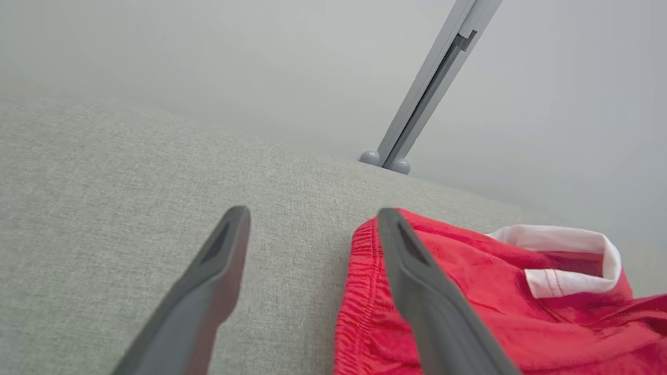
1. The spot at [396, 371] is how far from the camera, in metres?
about 0.157 metres
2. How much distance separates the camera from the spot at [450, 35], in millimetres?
about 572 millimetres
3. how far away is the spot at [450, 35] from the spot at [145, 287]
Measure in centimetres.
about 58.0 centimetres
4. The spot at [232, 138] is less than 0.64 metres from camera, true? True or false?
true
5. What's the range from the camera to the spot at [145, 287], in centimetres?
about 17.4 centimetres
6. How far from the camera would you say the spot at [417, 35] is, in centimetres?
about 56.6 centimetres
